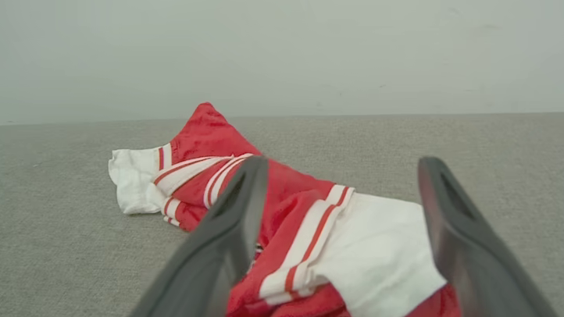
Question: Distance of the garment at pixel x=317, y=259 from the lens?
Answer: 0.188 metres

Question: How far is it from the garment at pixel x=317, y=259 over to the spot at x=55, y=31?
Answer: 0.717 metres

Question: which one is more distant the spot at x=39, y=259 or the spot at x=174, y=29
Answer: the spot at x=174, y=29

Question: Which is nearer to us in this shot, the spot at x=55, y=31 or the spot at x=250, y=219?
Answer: the spot at x=250, y=219

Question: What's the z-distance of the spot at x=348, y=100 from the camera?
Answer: 0.638 metres

